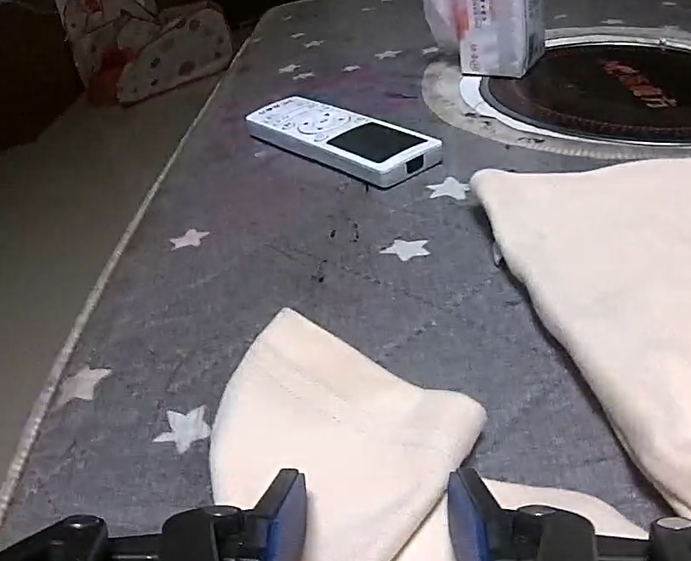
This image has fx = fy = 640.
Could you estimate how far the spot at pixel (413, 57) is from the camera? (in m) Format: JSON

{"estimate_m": 0.546}

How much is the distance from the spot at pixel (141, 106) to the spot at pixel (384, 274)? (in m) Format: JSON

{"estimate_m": 3.190}

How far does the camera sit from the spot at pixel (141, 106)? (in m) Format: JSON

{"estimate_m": 3.123}

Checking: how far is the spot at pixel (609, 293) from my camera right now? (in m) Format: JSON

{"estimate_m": 0.215}

